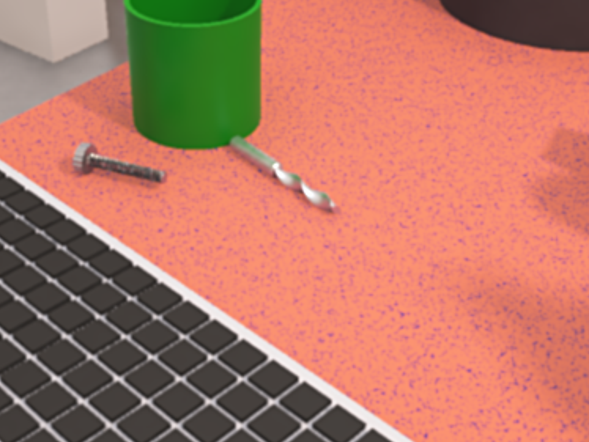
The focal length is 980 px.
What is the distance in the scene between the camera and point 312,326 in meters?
0.48

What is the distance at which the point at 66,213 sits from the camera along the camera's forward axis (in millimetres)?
525

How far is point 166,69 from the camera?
0.58m

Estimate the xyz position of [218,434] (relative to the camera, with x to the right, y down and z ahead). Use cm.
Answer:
(-3.1, 8.7, 39.7)

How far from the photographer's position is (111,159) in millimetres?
572

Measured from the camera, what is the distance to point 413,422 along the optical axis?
42.9 centimetres

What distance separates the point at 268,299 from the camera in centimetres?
49.3

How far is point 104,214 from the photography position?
54.9 cm

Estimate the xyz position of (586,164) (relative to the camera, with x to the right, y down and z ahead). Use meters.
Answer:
(0.181, -0.035, 0.607)

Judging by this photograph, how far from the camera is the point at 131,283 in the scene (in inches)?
18.65

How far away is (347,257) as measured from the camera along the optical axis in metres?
0.52
